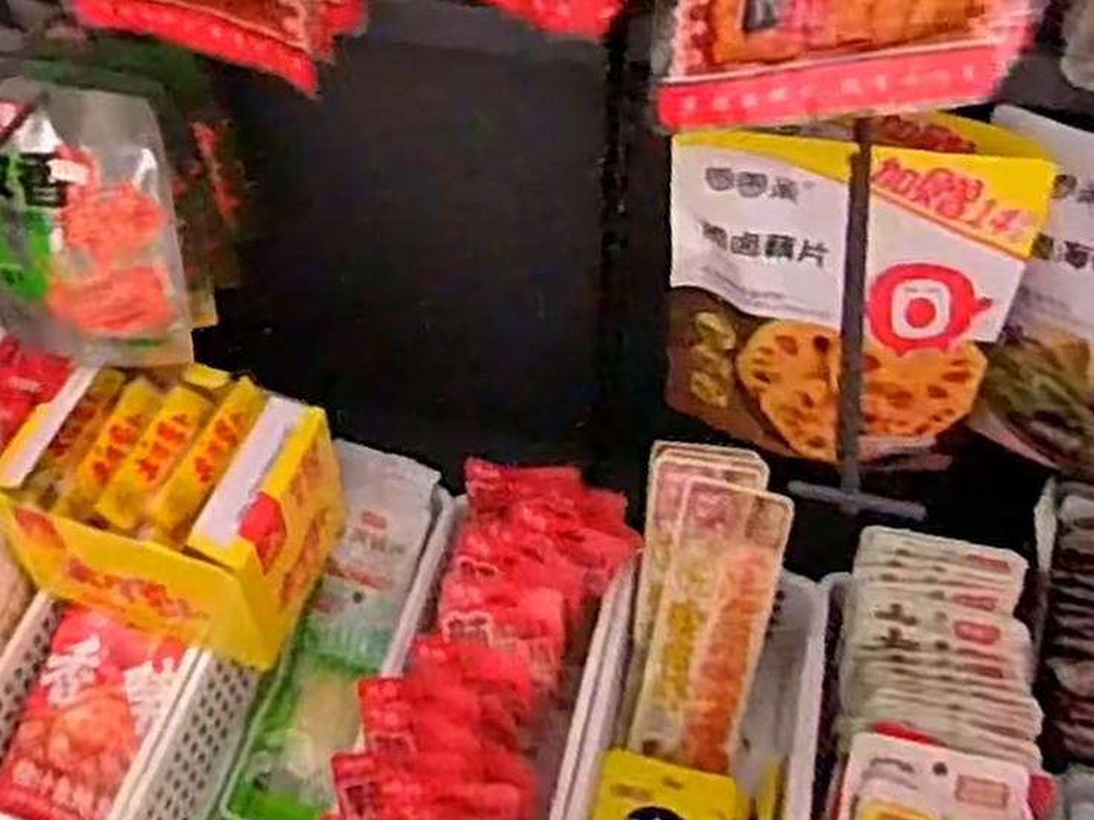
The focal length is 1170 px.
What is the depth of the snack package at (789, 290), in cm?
64.6
